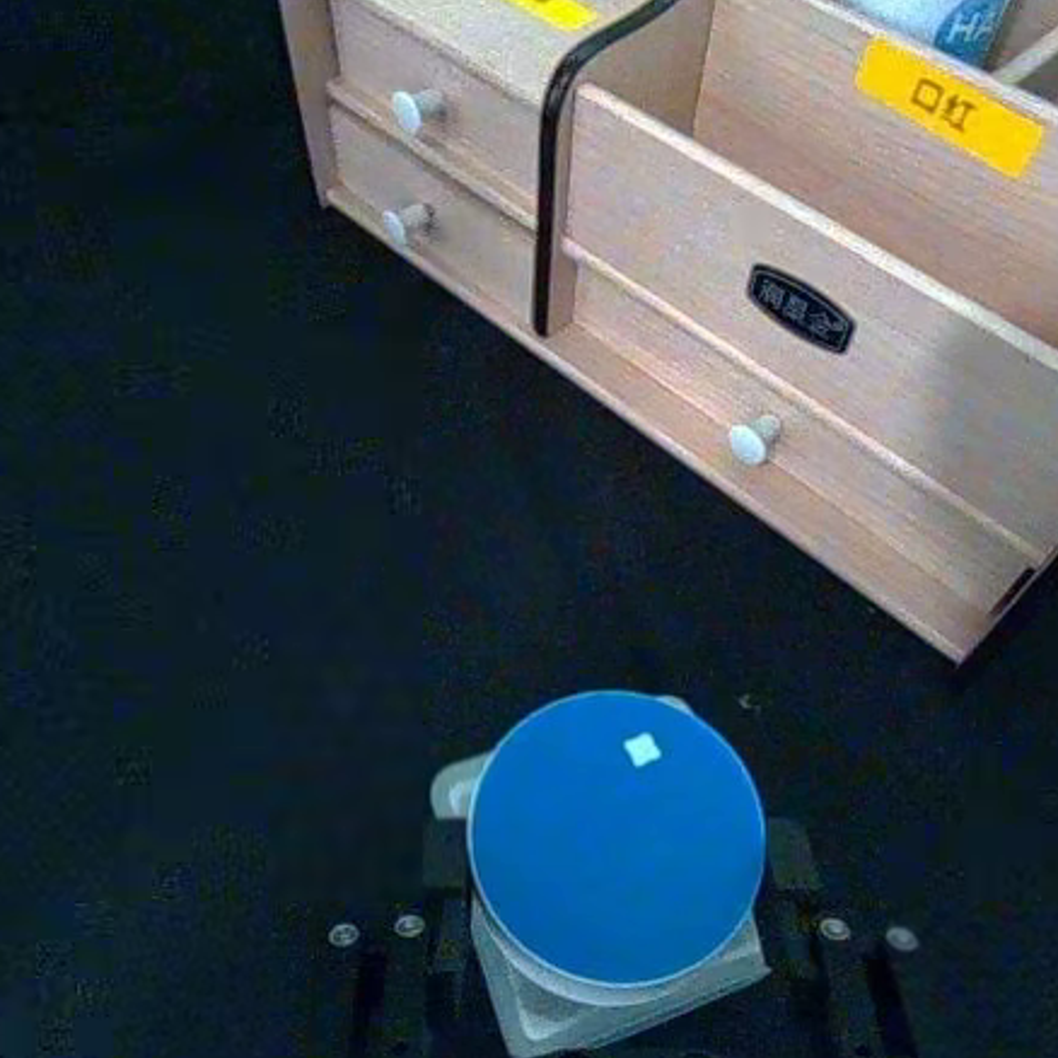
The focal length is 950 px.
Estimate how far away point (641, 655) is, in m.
0.254
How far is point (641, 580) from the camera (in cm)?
26.7
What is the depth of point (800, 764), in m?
0.240
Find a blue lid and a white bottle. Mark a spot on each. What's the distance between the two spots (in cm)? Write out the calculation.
Blue lid: pixel (617, 820), depth ~ 15.1 cm
White bottle: pixel (955, 10), depth ~ 23.7 cm
Offset across the image ~ 20.0 cm
Depth offset = 23.7 - 15.1 = 8.6 cm
Total distance = sqrt(offset across the image**2 + depth offset**2) = sqrt(20.0**2 + 8.6**2) = 21.8 cm
